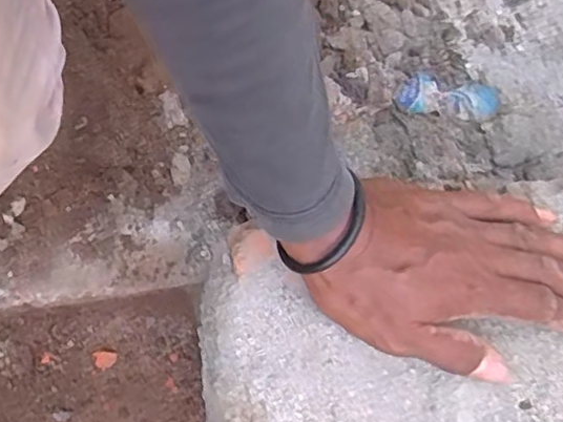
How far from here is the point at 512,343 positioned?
365 mm

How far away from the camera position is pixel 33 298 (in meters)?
0.53

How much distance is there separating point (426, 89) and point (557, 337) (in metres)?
0.27

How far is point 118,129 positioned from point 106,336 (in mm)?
228

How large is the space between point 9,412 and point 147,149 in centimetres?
29.8

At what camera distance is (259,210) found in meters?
0.32

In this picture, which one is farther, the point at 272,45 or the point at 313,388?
the point at 313,388

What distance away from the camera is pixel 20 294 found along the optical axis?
52.4 centimetres

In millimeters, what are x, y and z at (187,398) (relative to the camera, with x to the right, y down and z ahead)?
(-97, 182, 604)

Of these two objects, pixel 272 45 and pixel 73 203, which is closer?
pixel 272 45

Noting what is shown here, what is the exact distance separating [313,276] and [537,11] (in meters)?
0.44

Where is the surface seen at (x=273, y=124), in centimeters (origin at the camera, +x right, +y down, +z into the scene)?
(-0.5, -4.1, 27.8)

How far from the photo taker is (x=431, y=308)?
328 mm

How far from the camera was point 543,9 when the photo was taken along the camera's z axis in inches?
24.81

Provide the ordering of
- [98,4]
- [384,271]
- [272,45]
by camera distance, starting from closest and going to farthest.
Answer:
[272,45] < [384,271] < [98,4]

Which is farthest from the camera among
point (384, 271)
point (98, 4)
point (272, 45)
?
point (98, 4)

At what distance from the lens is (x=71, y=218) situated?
0.54m

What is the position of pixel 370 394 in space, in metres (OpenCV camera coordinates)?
(0.043, 0.096, 0.349)

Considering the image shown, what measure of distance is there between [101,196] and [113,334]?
15.9 cm

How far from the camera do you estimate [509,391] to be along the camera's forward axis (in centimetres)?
35.8

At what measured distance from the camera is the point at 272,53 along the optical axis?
0.26 m

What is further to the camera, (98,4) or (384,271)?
(98,4)

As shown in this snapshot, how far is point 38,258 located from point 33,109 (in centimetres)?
25.6
